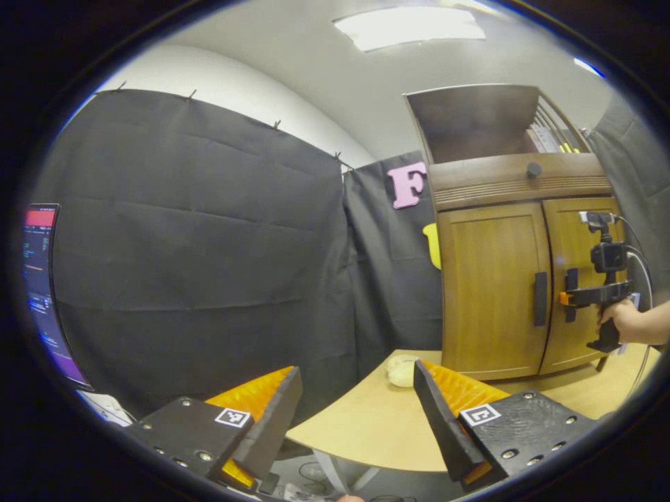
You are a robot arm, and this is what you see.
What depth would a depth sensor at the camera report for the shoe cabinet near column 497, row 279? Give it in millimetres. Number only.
389
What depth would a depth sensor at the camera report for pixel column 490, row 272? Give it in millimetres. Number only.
400
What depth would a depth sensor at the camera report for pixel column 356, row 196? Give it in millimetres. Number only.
1346
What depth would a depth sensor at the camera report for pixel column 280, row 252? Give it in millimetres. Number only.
1036
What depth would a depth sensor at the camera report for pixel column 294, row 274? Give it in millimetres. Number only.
1070
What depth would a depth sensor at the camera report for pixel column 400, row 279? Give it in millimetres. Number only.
1155
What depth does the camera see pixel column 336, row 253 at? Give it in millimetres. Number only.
1302
